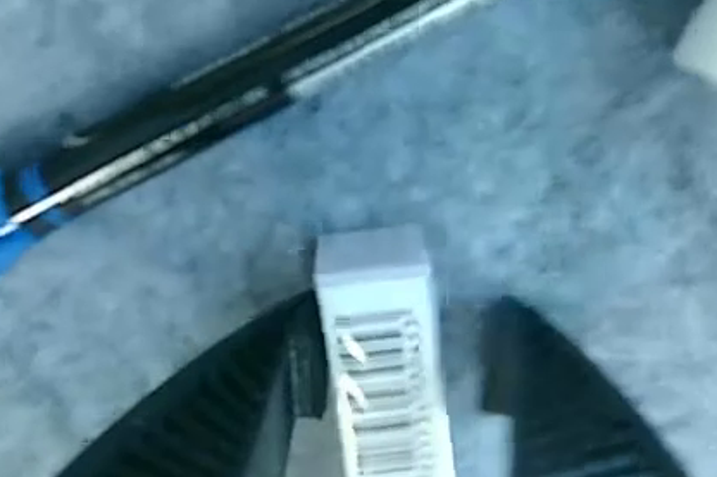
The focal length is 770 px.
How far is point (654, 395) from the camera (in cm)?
12.3
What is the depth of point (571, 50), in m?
0.106
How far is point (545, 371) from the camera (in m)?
0.102
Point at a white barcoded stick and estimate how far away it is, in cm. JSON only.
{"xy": [373, 417], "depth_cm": 10.9}
